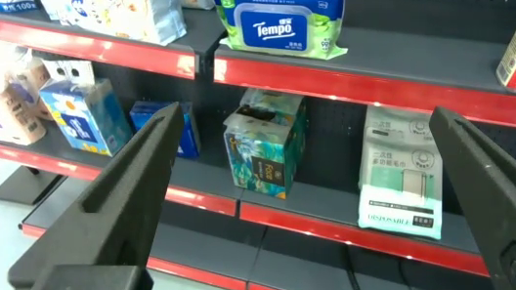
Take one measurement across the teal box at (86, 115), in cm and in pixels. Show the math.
True span: about 15.4 cm
Edge pixels: (60, 128), (117, 100)
Apparent span = sqrt((117 - 60)^2 + (128 - 100)^2) = 64 px
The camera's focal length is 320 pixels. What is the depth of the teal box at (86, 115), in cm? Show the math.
Depth = focal length * true span / apparent span = 320 * 15.4 / 64 = 77.0 cm
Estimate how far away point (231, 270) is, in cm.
94.0
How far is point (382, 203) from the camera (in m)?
0.69
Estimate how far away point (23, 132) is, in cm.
82.0
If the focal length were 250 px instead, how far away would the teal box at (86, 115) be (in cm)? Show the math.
Depth = focal length * true span / apparent span = 250 * 15.4 / 64 = 60.2 cm
